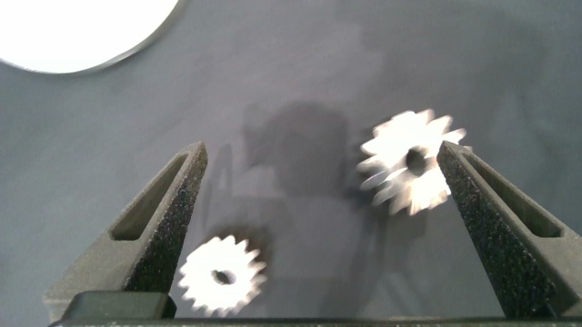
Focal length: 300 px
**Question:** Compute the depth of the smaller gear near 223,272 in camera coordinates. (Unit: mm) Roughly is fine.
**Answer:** 163

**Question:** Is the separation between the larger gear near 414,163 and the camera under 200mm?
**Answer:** Yes

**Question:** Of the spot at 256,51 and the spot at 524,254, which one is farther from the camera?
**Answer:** spot at 256,51

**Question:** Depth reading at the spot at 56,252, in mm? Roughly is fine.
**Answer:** 182

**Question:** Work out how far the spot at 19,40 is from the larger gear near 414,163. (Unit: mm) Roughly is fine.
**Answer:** 221

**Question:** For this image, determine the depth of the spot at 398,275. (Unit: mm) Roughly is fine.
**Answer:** 179

